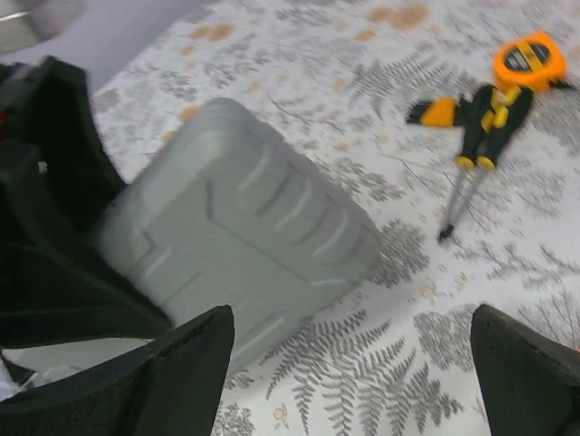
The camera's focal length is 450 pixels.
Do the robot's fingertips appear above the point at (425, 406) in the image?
yes

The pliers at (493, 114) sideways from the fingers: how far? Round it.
12 centimeters right

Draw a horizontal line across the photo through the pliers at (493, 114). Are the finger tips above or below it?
below

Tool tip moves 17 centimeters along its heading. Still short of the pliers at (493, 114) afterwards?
yes

